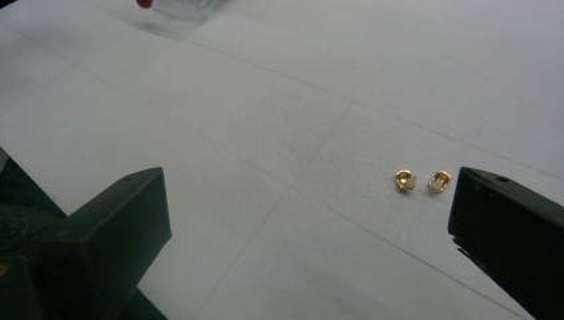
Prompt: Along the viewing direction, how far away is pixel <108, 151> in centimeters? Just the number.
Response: 25.0

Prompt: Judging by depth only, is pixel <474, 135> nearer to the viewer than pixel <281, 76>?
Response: Yes.

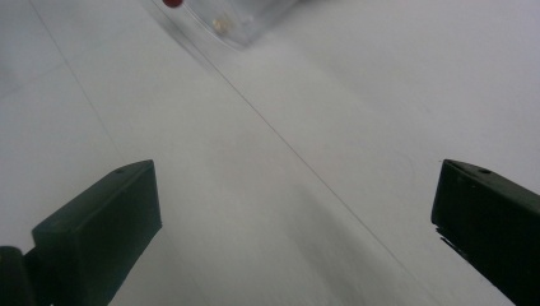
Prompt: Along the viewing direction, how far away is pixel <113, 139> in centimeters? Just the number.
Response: 19.4

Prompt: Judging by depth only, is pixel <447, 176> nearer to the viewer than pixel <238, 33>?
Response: Yes.

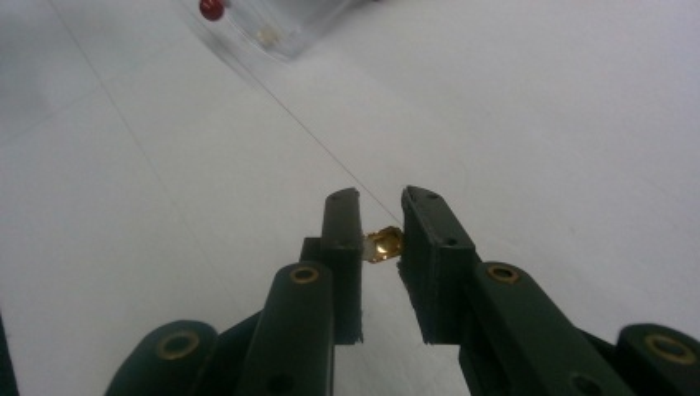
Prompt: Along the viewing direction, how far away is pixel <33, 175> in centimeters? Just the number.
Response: 24.4

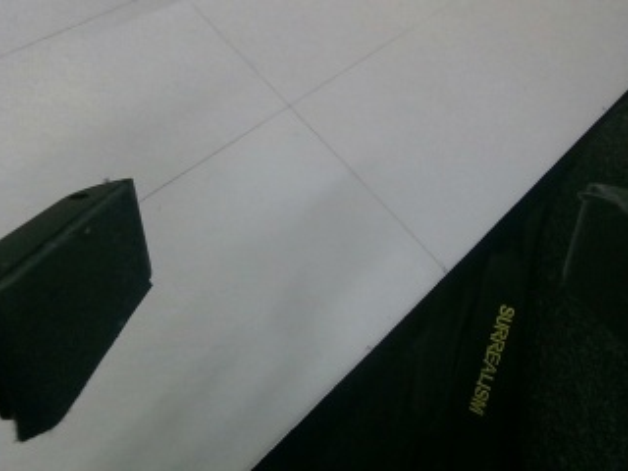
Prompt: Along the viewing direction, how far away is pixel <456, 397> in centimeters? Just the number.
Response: 17.1

